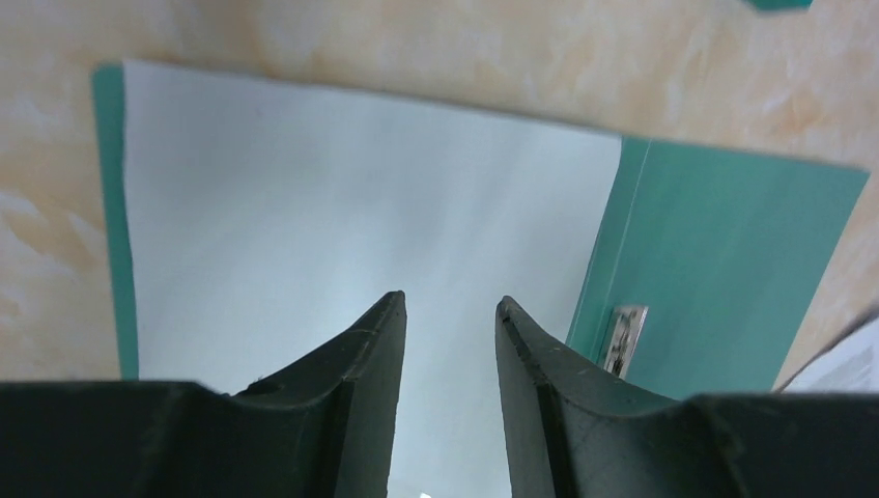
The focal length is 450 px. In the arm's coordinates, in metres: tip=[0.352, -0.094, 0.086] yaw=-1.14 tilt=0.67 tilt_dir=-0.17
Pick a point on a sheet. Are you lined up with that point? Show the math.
Sheet: at (318, 196)
Where the gripper would land if lowered straight down: (385, 245)
Error right in the image ≈ -0.029 m
Error up in the image ≈ 0.026 m
Image right, in the arm's axes = (cos(yaw), sin(yaw)) = (cos(-1.14), sin(-1.14)) = (0.418, -0.909)
Image up, in the arm's axes = (-sin(yaw), cos(yaw)) = (0.909, 0.418)
Move = error right · image right + error up · image up = -0.029 · (0.418, -0.909) + 0.026 · (0.909, 0.418) = (0.012, 0.037) m
Target = tip + move = (0.352, -0.094) + (0.012, 0.037) = (0.364, -0.057) m
Distance to move = √(0.012² + 0.037²) = 0.039 m
Lined up (within 0.02 m)? 0.039 ≥ 0.02, so no
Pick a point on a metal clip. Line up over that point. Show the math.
Metal clip: at (627, 319)
Where the gripper would land if lowered straight down: (385, 245)
Error right in the image ≈ 0.163 m
Error up in the image ≈ -0.073 m
Image right, in the arm's axes = (cos(yaw), sin(yaw)) = (cos(-1.14), sin(-1.14)) = (0.418, -0.909)
Image up, in the arm's axes = (-sin(yaw), cos(yaw)) = (0.909, 0.418)
Move = error right · image right + error up · image up = 0.163 · (0.418, -0.909) + (-0.073) · (0.909, 0.418) = (0.002, -0.179) m
Target = tip + move = (0.352, -0.094) + (0.002, -0.179) = (0.354, -0.273) m
Distance to move = √(0.002² + (-0.179)²) = 0.179 m
Lined up to begin with (within 0.02 m)? 0.179 ≥ 0.02, so no
